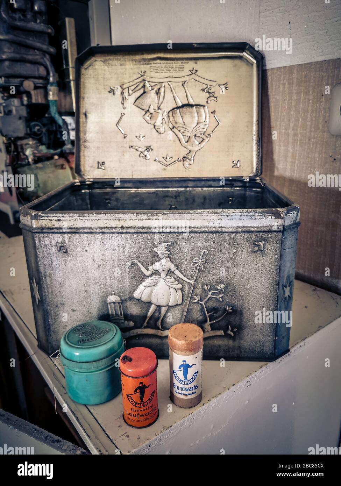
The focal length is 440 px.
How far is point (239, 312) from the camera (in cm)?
44.8
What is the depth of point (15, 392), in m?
0.77
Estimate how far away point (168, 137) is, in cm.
61.8
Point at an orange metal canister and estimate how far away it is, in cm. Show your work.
Pixel: (139, 386)
Opposite edges: (137, 347), (141, 427)
Size in the image = sqrt((141 - 137)^2 + (427 - 347)^2) = 80 px
Actual size ≈ 7.1 cm
Depth = focal length * actual size / size in the image = 440 * 7.1 / 80 = 39.0 cm
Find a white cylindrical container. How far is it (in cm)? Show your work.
Pixel: (186, 364)
Opposite edges: (185, 322), (186, 407)
Size in the image = sqrt((186 - 185)^2 + (407 - 322)^2) = 85 px
Actual size ≈ 7.8 cm
Depth = focal length * actual size / size in the image = 440 * 7.8 / 85 = 40.4 cm
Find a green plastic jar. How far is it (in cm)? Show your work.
Pixel: (92, 361)
Opposite edges: (91, 404), (93, 321)
Size in the image = sqrt((93 - 91)^2 + (404 - 321)^2) = 83 px
Actual size ≈ 8.0 cm
Depth = focal length * actual size / size in the image = 440 * 8.0 / 83 = 42.4 cm
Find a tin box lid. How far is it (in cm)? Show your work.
Pixel: (169, 111)
Opposite edges: (77, 115), (260, 107)
Size in the image = sqrt((260 - 77)^2 + (115 - 107)^2) = 183 px
Actual size ≈ 25.3 cm
Depth = focal length * actual size / size in the image = 440 * 25.3 / 183 = 60.8 cm
